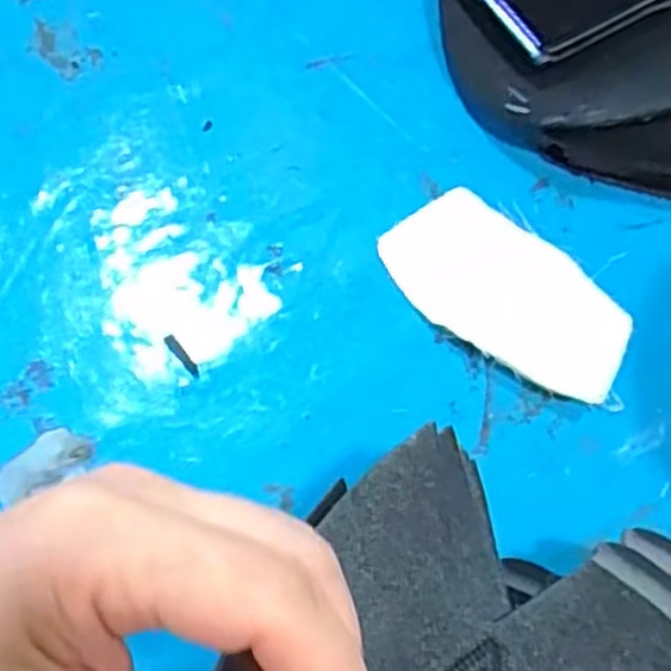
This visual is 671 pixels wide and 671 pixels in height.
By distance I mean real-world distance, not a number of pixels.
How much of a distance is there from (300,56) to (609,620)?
10.40 inches

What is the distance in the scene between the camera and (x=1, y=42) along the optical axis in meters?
0.384

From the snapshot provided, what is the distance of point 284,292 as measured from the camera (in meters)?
0.340

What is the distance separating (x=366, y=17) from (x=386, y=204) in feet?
0.310

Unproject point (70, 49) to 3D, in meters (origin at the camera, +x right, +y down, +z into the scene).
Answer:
(-0.113, -0.119, 0.382)

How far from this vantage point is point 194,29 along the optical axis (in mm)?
389

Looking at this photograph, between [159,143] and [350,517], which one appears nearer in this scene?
[350,517]

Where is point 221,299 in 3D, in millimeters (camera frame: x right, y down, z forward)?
(-45, -13, 338)

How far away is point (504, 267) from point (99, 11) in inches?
8.23

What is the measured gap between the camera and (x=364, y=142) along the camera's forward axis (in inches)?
14.63

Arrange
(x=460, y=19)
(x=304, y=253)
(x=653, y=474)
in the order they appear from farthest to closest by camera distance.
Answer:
(x=460, y=19) > (x=304, y=253) > (x=653, y=474)

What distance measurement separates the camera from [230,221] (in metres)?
0.349

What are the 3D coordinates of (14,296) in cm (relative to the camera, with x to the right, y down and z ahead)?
(-12.4, -1.4, 33.1)

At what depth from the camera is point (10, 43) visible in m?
0.384

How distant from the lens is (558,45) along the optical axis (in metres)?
0.360

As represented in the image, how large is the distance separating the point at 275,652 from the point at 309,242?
0.215m

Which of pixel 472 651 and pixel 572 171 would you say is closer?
pixel 472 651

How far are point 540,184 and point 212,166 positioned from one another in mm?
132

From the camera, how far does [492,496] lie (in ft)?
1.008

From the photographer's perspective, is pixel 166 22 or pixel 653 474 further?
pixel 166 22

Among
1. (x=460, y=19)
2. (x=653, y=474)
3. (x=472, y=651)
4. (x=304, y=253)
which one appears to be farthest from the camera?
(x=460, y=19)

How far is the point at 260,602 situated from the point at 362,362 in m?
0.178

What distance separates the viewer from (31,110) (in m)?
0.370
